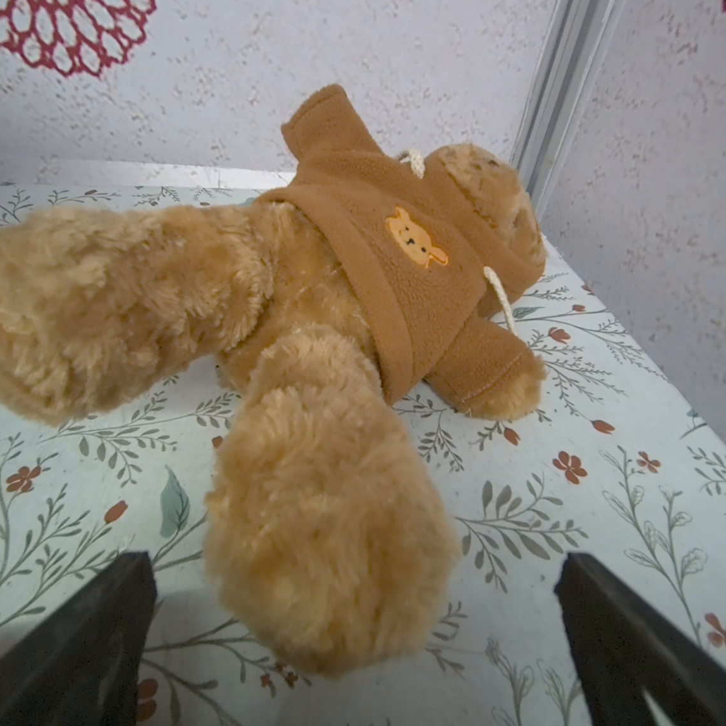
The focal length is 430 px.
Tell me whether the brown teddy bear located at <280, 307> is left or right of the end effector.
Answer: From what I can see, left.
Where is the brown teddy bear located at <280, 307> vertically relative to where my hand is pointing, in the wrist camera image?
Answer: Jog 1.5 centimeters up.
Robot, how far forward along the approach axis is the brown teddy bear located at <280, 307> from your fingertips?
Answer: About 11.2 centimeters, forward only.
